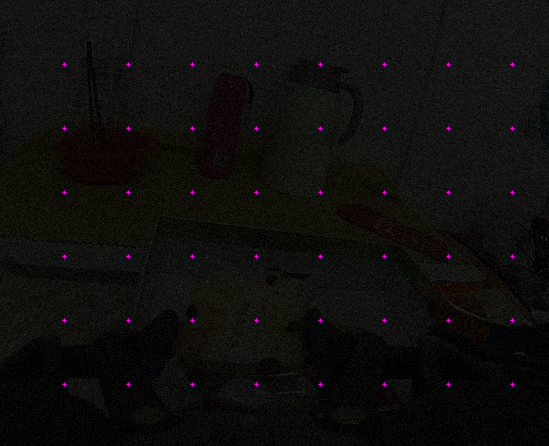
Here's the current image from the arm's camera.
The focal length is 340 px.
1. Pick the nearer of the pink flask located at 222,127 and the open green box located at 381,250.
The open green box
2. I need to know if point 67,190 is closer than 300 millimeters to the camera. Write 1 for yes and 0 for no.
0
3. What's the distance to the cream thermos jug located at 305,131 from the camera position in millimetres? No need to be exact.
612 millimeters
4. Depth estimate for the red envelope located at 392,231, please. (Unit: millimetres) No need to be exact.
605 millimeters
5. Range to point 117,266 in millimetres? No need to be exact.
341 millimeters
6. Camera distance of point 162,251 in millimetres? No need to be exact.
336 millimeters
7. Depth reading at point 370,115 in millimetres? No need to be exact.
750 millimeters
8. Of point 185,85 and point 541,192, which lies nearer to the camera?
Point 185,85
